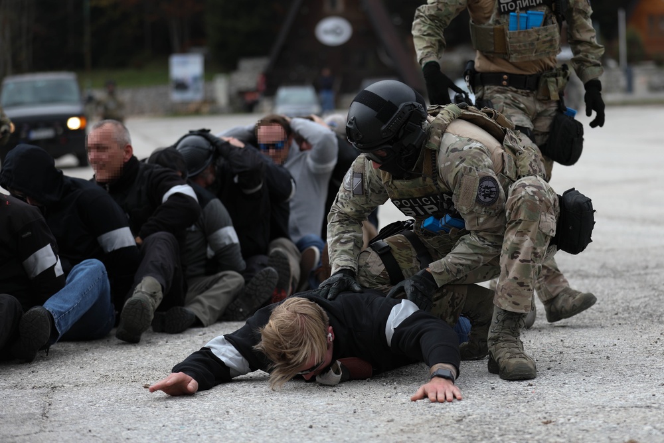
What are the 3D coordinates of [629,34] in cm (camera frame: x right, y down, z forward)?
(1751, -1103, 5234)

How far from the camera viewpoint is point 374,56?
45.7 metres

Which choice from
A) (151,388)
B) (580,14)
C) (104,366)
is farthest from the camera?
(580,14)

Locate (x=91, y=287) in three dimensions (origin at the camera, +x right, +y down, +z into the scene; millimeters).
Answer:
(-1348, 373, 4988)

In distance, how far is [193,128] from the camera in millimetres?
31266

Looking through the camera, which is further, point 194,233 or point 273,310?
point 194,233

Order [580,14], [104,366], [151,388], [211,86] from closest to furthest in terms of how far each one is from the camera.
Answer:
[151,388] < [104,366] < [580,14] < [211,86]

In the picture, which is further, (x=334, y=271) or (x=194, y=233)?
(x=194, y=233)

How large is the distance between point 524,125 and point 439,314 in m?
1.51

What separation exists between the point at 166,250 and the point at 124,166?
66 cm

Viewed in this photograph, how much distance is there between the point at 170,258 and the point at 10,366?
1161 mm

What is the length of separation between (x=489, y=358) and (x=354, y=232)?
0.89 meters

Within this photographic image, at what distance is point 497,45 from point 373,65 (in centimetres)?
4091

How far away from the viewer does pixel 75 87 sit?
1873 cm

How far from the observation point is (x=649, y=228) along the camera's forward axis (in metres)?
9.21

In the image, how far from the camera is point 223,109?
1805 inches

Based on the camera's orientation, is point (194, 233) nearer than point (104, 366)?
No

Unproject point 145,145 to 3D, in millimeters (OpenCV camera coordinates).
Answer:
(-4757, -1943, 22609)

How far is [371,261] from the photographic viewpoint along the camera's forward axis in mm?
4387

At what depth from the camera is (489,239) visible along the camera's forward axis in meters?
4.05

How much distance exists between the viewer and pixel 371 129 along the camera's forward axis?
399 cm

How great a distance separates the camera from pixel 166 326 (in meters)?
5.49

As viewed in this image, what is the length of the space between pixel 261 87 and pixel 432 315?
41387 mm
